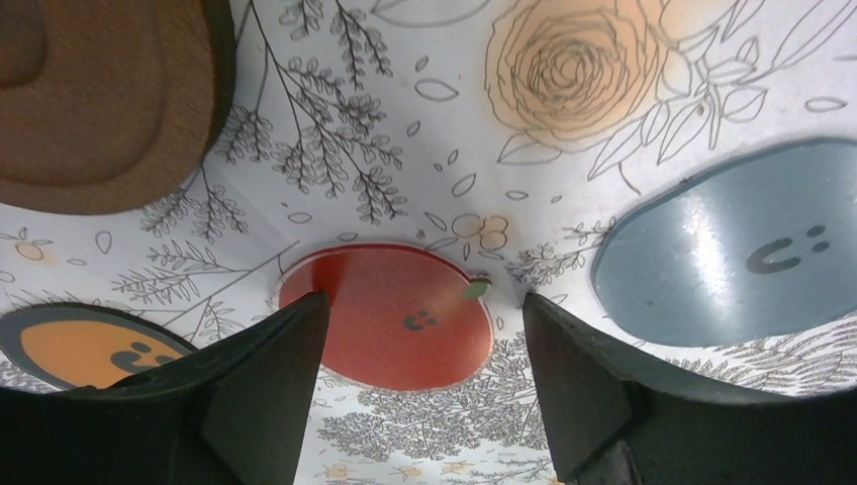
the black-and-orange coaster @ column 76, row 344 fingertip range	152 millimetres.
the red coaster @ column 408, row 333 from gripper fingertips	22 millimetres.
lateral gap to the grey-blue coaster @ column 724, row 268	Right by 93 millimetres.
